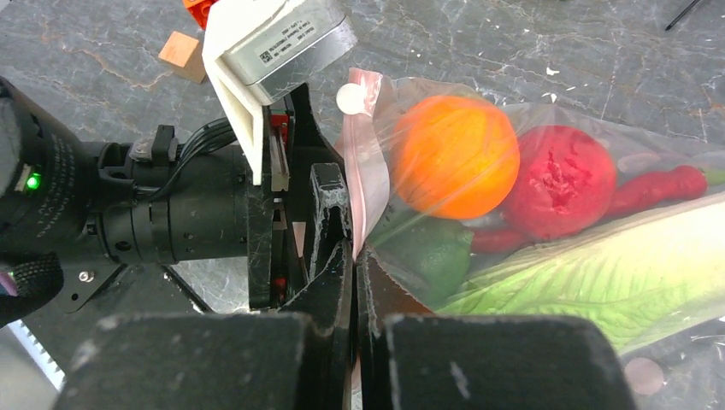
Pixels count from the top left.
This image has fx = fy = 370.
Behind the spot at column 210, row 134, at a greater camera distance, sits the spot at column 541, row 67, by 6.4 inches.
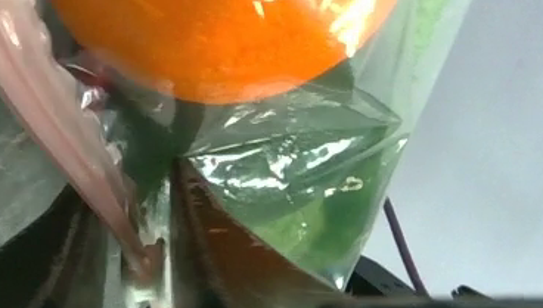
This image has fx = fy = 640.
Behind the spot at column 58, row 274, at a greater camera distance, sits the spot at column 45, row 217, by 0.8 inches.
